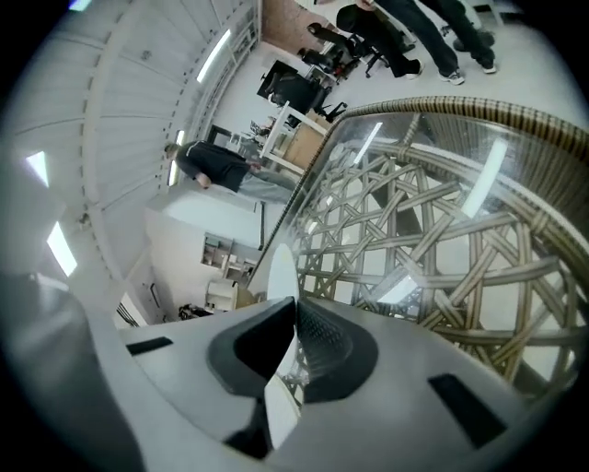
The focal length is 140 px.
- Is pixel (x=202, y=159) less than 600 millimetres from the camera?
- no
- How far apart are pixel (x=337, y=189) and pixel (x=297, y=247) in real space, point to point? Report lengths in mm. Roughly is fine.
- Around 107 millimetres.
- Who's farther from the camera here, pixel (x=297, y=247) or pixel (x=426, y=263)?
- Pixel (x=297, y=247) sits farther back.
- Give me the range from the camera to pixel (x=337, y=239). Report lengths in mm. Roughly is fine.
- Approximately 149 millimetres.
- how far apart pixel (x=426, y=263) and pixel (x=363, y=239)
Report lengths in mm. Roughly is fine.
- I'd say 57 millimetres.
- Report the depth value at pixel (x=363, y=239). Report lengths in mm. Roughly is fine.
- 118 millimetres from the camera.
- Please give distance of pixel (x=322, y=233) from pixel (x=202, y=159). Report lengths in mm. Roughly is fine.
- Straight line: 1354 millimetres.
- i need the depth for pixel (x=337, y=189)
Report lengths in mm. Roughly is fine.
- I'd estimate 171 millimetres.
